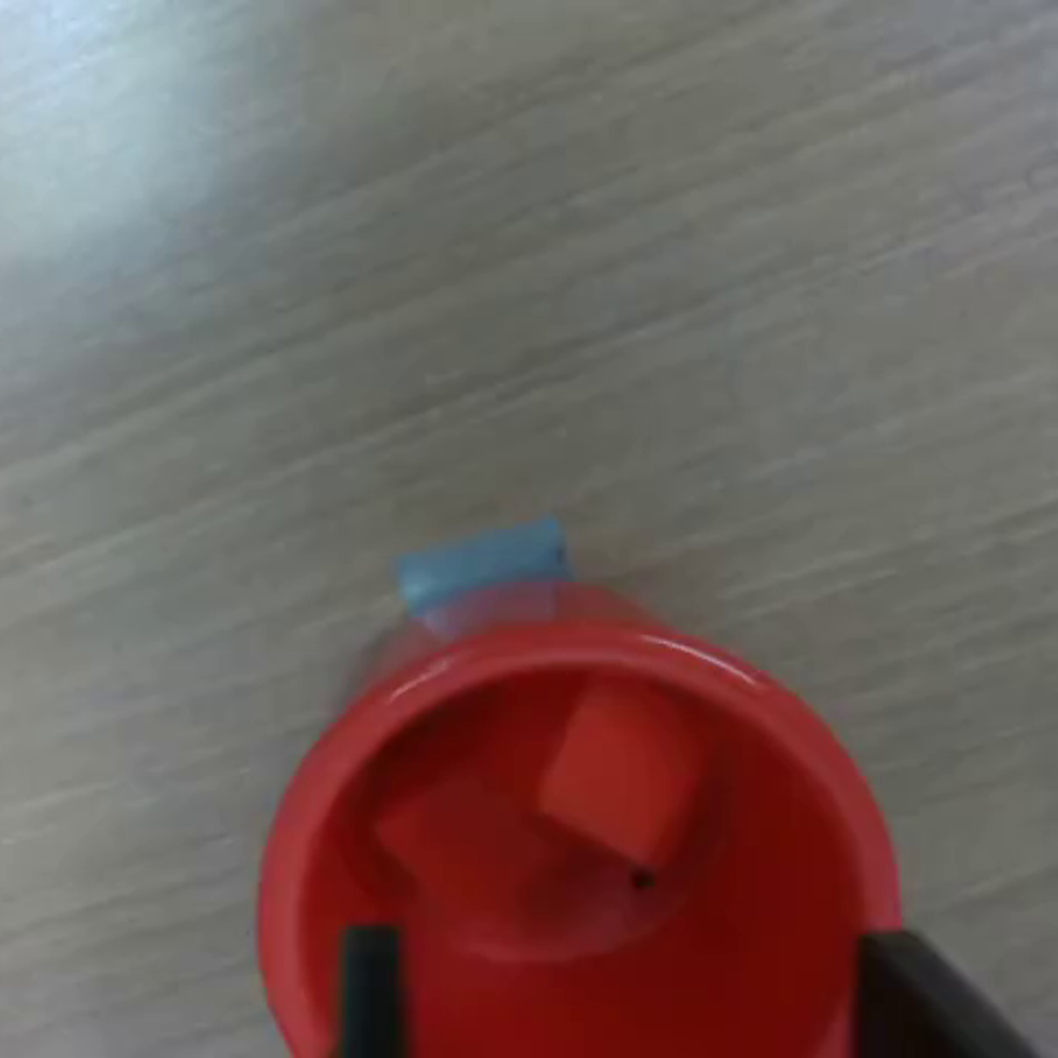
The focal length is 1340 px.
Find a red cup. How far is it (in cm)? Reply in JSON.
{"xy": [627, 854], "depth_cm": 27.1}
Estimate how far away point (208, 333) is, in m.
0.265
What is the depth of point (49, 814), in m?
0.284
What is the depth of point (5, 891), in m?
0.287
